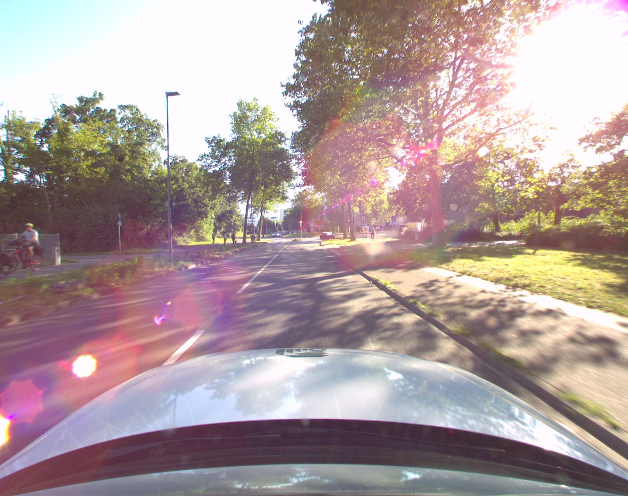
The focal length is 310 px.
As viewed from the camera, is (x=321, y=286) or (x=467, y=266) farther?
(x=467, y=266)

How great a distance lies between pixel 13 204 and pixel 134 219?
10156 mm

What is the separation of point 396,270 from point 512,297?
495 centimetres

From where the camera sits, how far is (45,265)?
1297cm

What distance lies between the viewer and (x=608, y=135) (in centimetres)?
1776

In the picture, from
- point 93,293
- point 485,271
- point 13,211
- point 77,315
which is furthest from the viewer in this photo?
point 13,211

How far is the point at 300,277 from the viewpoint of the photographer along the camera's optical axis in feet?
34.1

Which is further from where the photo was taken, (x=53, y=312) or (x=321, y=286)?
(x=321, y=286)

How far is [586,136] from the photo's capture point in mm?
19647

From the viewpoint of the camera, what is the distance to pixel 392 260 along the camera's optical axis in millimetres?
15335

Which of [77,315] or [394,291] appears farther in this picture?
[394,291]

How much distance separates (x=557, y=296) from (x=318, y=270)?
7.32m

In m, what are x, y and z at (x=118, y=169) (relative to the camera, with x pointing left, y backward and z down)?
(18.56, -28.00, -7.36)

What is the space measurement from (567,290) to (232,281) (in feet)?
27.2

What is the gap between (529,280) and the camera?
27.3 feet

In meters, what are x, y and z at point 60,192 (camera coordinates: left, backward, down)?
(23.82, -27.53, -5.12)

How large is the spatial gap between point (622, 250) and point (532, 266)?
30.6 feet

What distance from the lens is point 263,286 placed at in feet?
28.1

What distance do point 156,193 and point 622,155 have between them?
4008 centimetres

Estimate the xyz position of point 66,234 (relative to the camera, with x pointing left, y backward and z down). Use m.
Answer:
(20.85, -24.97, -1.13)

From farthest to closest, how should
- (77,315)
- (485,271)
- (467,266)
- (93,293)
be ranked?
(467,266)
(485,271)
(93,293)
(77,315)

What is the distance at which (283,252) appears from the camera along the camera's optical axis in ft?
73.6

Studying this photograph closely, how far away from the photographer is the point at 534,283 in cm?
795
